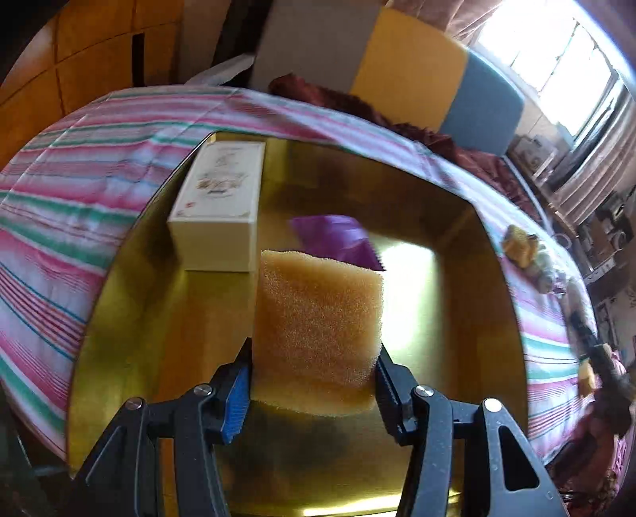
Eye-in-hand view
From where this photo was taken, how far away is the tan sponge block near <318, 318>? I'd say 9.7 centimeters.
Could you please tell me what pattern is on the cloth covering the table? Multicoloured stripes
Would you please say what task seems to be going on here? A gripper seems to be picking up or placing an item at a shiny gold tray.
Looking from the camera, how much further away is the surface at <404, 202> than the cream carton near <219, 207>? About 9.8 centimeters further away.
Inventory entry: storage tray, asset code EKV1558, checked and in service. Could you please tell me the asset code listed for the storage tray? The asset code listed for the storage tray is EKV1558.
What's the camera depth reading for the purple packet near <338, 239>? The purple packet near <338, 239> sits about 16.5 centimeters away.
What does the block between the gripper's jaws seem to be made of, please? Sponge or foam
